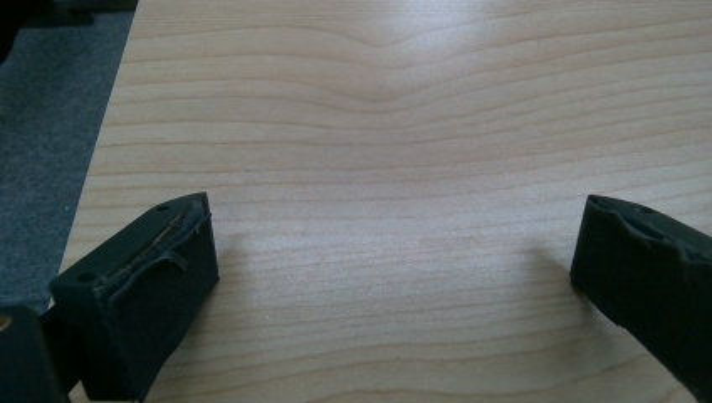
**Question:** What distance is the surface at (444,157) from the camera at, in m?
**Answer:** 0.144 metres

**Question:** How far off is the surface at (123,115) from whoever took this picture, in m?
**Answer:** 0.157 metres

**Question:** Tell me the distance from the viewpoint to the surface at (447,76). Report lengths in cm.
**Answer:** 16.1 centimetres

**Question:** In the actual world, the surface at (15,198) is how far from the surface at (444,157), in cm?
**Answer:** 111.3 centimetres

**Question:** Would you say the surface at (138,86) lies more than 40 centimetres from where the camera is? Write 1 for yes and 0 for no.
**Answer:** 0

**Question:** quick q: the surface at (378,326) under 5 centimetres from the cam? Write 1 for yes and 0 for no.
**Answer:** 0

